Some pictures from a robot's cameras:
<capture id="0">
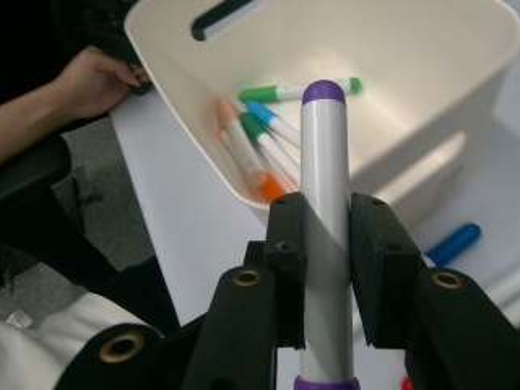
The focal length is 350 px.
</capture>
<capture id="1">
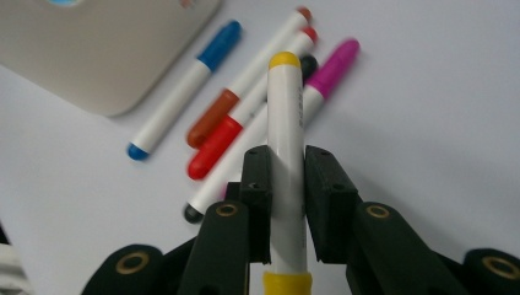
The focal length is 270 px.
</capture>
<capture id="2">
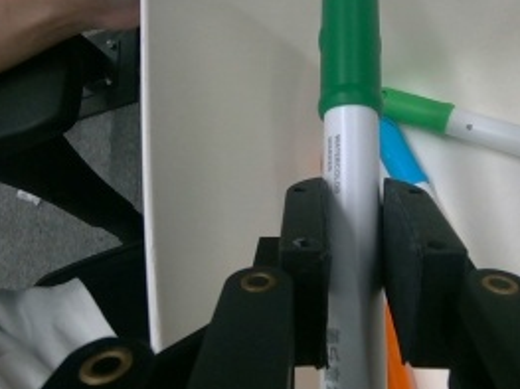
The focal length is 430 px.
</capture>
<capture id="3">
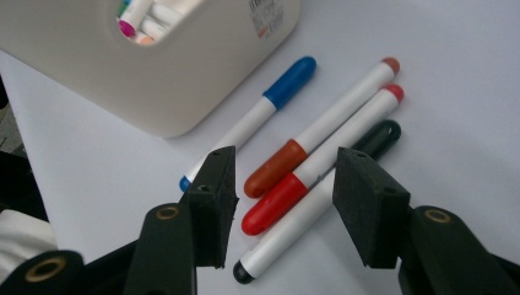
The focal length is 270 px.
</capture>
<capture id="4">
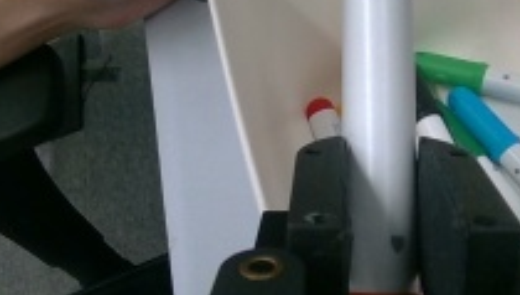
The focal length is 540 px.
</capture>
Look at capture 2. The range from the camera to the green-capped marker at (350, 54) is 4 inches.
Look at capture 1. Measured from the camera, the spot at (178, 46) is 9 inches away.
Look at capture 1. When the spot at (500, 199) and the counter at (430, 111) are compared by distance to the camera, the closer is the spot at (500, 199).
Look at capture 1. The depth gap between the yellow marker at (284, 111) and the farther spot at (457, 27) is 3 inches.
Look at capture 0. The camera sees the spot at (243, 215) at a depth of 14 inches.
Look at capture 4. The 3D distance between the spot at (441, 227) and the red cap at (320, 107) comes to 8 inches.
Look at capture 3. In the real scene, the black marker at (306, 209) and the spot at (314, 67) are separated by 4 inches, point to point.
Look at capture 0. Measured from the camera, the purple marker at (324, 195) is 4 inches away.
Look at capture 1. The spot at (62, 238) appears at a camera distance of 8 inches.
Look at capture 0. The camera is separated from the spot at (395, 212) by 9 inches.
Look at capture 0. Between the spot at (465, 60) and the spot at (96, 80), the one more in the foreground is the spot at (465, 60).
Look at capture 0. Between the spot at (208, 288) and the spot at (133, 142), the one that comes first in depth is the spot at (208, 288).
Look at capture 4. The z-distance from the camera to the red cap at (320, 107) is 11 inches.
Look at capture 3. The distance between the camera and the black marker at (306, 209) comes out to 6 inches.
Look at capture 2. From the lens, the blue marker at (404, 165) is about 8 inches away.
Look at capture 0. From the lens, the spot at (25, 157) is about 18 inches away.
